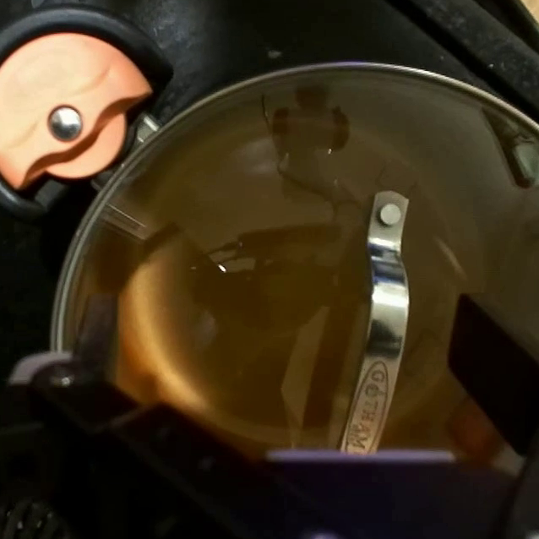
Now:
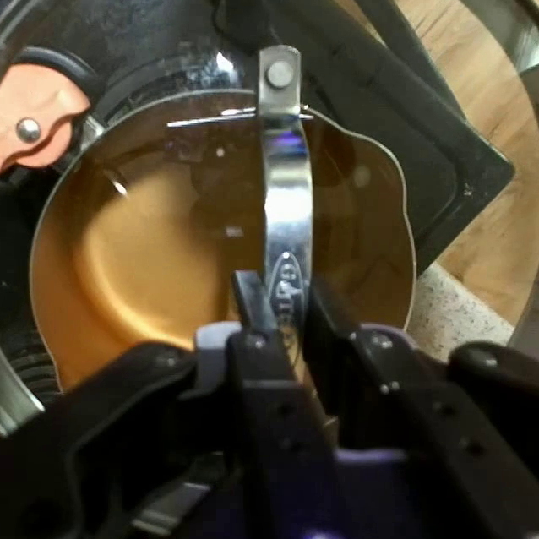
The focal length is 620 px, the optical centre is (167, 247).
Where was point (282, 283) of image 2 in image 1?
moved
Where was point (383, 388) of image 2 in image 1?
on the gripper
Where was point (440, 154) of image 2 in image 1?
out of view
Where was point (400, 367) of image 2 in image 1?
on the gripper
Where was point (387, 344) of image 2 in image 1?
on the gripper
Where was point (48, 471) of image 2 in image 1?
on the gripper
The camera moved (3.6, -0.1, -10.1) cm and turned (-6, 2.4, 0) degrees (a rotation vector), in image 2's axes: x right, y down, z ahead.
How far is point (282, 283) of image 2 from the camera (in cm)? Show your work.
Same point in image 1: it moved, so can't triangulate
Depth ≈ 15.4 cm
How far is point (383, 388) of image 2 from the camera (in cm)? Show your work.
Same point in image 1: it moves with the camera, so can't triangulate
Depth ≈ 10.7 cm
